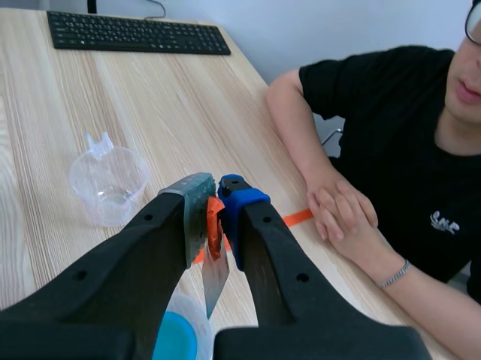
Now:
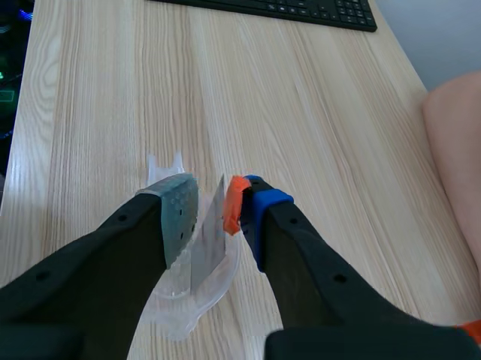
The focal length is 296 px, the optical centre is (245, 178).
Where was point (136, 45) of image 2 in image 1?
[57, 80]
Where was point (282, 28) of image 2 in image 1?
[163, 59]
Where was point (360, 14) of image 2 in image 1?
[217, 44]
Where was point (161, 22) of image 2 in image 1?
[73, 63]
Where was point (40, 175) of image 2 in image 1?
[8, 166]
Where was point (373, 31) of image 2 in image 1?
[229, 54]
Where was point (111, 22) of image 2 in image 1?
[34, 67]
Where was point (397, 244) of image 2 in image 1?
[255, 175]
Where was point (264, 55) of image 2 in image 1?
[152, 78]
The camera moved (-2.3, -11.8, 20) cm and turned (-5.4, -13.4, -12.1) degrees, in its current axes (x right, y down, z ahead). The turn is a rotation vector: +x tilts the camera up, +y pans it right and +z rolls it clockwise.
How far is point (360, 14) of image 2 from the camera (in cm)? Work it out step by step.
Same point in image 1: (217, 44)
Lens distortion: small
Corrected for the turn = (217, 44) rotated by (5.4, 13.4, 12.1) degrees = (320, 11)
Disparity in x = 320 - 360 = -40 px
Pixels from centre = 320 - 245 = 75 px
Depth = (focal length * move right - pixels from centre * move ahead) / disparity = (296 * (-2.3) - 75 * 20) / (-40) = (-680.8 - 1500) / (-40) = -2180.8 / (-40) = 54.5 cm
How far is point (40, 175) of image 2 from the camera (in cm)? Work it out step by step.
Same point in image 1: (8, 166)
Lens distortion: small
Corrected for the turn = (8, 166) rotated by (5.4, 13.4, 12.1) degrees = (112, 105)
Disparity in x = 112 - 40 = 72 px
Pixels from centre = 112 - 245 = -133 px
Depth = (focal length * move right - pixels from centre * move ahead) / disparity = (296 * (-2.3) - (-133) * 20) / 72 = (-680.8 - (-2660)) / 72 = 1979.2 / 72 = 27.5 cm
